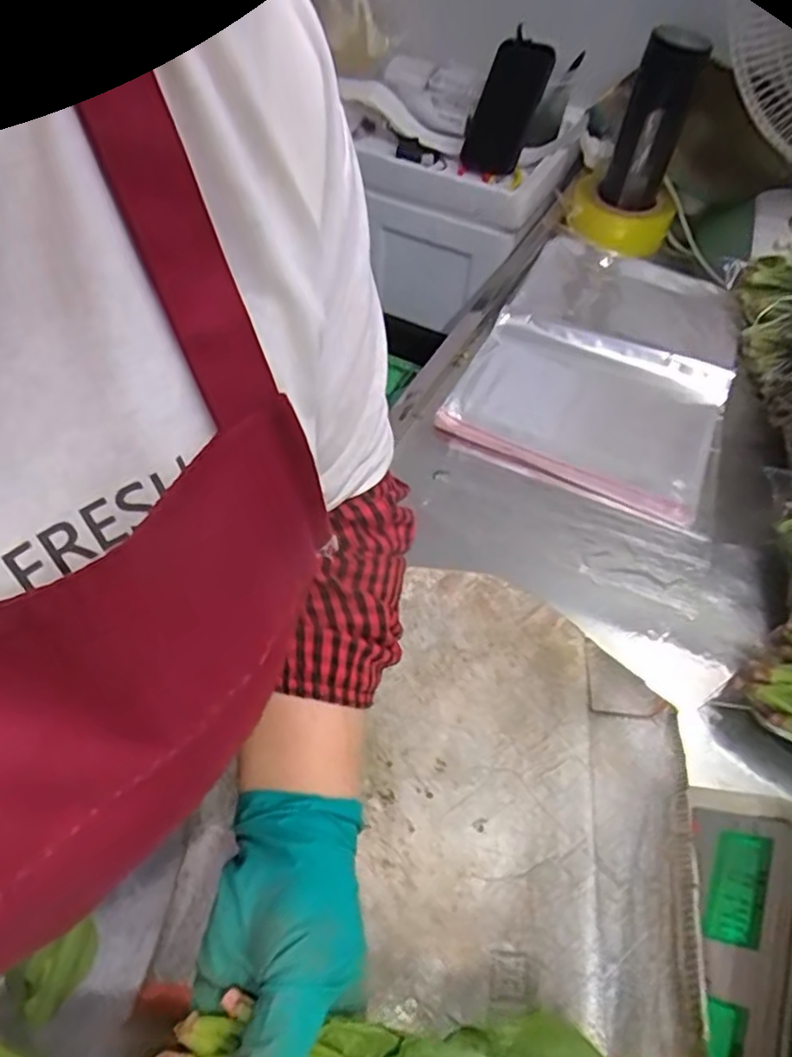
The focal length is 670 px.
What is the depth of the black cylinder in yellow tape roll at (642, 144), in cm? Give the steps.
Opposite edges: (703, 37), (597, 249)
Actual span ~ 28.6 cm
Span in the image = sqrt((703 - 597)**2 + (249 - 37)**2) = 237 px
Distance = focal length * actual span / span in the image = 670 * 28.6 / 237 = 80.9 cm
